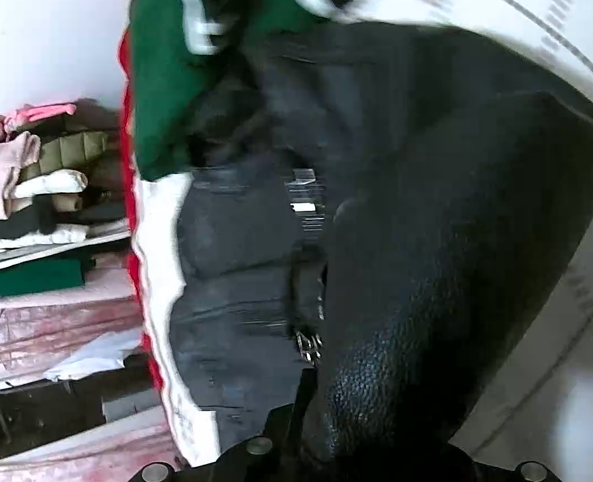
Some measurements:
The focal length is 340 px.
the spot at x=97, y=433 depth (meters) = 1.514
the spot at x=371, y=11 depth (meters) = 0.169
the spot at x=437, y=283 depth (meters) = 0.062
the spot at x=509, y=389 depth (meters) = 0.120
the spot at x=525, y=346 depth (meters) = 0.115
